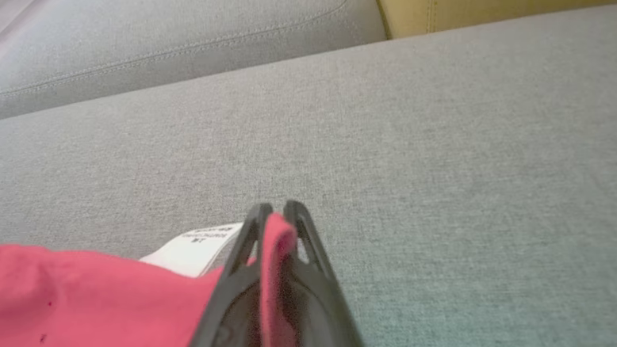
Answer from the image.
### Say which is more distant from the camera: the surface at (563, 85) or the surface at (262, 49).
The surface at (262, 49).

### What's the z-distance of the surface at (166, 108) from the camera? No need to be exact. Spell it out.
Two hundred ninety-four millimetres.

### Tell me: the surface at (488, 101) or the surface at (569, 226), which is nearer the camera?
The surface at (569, 226).

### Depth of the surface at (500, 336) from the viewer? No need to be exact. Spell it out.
One hundred forty millimetres.

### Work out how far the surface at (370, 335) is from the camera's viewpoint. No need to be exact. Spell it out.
One hundred forty-six millimetres.

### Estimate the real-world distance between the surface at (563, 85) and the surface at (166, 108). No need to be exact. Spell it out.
Two hundred sixty millimetres.

